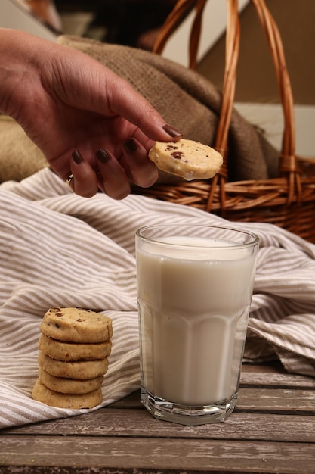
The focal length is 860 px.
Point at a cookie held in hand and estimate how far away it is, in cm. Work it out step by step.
Location: (186, 159)
Endpoints: (149, 152), (221, 165)
Apparent size = sqrt((221 - 149)**2 + (165 - 152)**2) = 73 px
True size ~ 5.3 cm
Depth = focal length * true size / apparent size = 860 * 5.3 / 73 = 62.4 cm
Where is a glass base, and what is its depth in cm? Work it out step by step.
Location: (188, 410)
Endpoints: (142, 403), (230, 413)
Apparent size = sqrt((230 - 142)**2 + (413 - 403)**2) = 89 px
True size ~ 6.3 cm
Depth = focal length * true size / apparent size = 860 * 6.3 / 89 = 60.9 cm
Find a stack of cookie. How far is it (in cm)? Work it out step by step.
Location: (72, 357)
Endpoints: (64, 407), (81, 309)
Apparent size = sqrt((81 - 64)**2 + (407 - 309)**2) = 99 px
True size ~ 7.0 cm
Depth = focal length * true size / apparent size = 860 * 7.0 / 99 = 60.8 cm
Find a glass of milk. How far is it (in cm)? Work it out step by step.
Location: (193, 318)
Endpoints: (187, 424), (198, 226)
Apparent size = sqrt((198 - 187)**2 + (424 - 226)**2) = 198 px
True size ~ 14.1 cm
Depth = focal length * true size / apparent size = 860 * 14.1 / 198 = 61.2 cm
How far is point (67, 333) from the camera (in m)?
0.599
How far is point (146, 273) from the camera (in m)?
0.613
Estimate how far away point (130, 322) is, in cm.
72.6
